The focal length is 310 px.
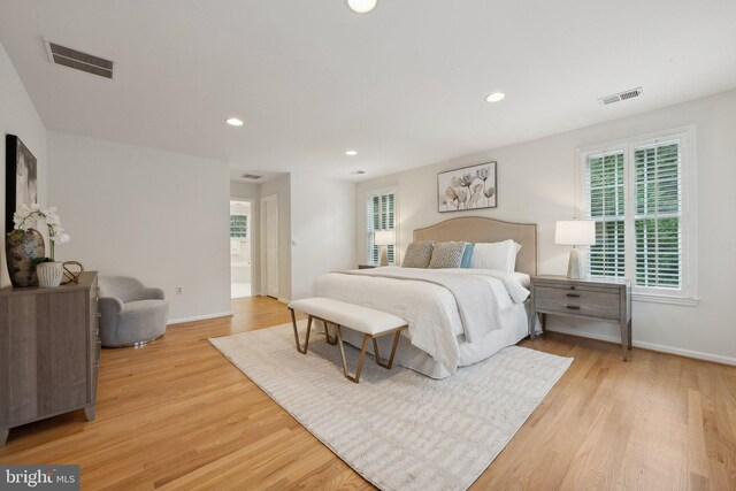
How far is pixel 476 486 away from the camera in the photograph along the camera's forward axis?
1418 millimetres

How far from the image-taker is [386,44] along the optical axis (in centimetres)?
202

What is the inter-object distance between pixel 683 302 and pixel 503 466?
109 inches

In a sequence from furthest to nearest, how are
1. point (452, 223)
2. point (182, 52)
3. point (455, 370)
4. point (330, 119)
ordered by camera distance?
point (452, 223), point (330, 119), point (455, 370), point (182, 52)

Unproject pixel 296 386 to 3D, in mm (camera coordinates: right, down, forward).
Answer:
(-556, 1094, 2383)

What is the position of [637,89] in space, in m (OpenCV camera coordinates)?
(2.32, -1.35, 2.65)

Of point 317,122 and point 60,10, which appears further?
point 317,122

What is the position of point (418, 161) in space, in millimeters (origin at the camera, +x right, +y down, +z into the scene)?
(803, -1348, 4945)

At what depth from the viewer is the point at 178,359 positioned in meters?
3.00

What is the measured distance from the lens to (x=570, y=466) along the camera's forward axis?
60.4 inches

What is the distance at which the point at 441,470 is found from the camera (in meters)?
1.51

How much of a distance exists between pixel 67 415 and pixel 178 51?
2.54m

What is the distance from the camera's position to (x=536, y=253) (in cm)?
384

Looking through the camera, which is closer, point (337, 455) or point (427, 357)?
point (337, 455)

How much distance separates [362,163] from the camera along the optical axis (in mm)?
5070

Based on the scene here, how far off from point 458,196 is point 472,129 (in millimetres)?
1283

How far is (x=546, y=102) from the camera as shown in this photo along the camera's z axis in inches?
114

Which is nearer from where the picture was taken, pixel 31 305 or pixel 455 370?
pixel 31 305

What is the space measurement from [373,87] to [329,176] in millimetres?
3484

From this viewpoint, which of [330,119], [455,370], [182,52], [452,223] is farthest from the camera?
[452,223]

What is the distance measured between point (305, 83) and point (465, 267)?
276cm

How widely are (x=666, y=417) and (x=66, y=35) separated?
4.43 meters

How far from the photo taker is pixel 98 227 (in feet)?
12.4
